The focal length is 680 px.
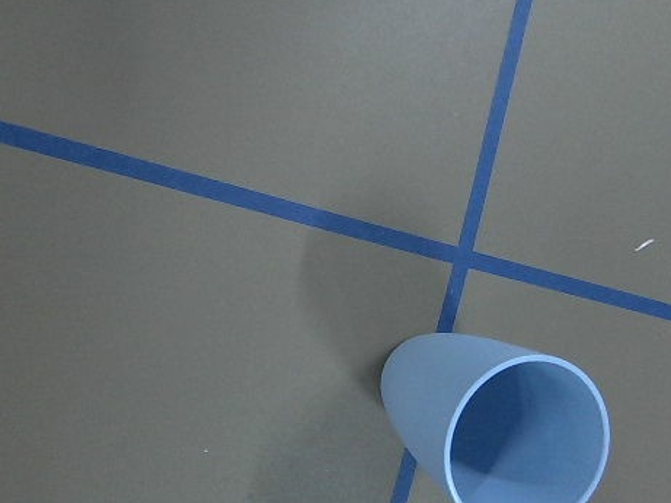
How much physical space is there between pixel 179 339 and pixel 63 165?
103 millimetres

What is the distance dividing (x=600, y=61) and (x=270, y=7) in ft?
0.66

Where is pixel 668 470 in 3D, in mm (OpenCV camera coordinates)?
(218, 143, 450)

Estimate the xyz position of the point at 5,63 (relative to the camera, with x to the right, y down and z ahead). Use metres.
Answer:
(-0.154, -0.088, 0.309)

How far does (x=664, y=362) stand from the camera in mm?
441

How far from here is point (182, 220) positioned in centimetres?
34.0

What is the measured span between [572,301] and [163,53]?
276 millimetres

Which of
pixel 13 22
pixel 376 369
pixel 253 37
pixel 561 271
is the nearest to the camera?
pixel 13 22

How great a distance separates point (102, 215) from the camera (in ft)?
1.08

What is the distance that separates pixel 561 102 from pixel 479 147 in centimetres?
6.0

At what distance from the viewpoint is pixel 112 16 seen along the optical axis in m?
0.32

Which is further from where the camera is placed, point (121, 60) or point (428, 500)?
point (428, 500)

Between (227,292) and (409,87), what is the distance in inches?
5.87

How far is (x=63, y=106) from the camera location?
318 millimetres

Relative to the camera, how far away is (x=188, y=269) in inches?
13.51

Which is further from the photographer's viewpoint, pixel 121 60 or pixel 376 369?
pixel 376 369

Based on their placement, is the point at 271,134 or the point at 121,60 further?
the point at 271,134

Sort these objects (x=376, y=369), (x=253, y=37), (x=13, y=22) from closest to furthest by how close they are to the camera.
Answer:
1. (x=13, y=22)
2. (x=253, y=37)
3. (x=376, y=369)

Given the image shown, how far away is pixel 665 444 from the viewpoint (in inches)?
17.62

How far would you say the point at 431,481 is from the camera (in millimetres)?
397

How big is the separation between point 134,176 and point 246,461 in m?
0.16

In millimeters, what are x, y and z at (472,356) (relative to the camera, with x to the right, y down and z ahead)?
(60, 47, 302)

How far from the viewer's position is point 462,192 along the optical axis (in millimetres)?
387
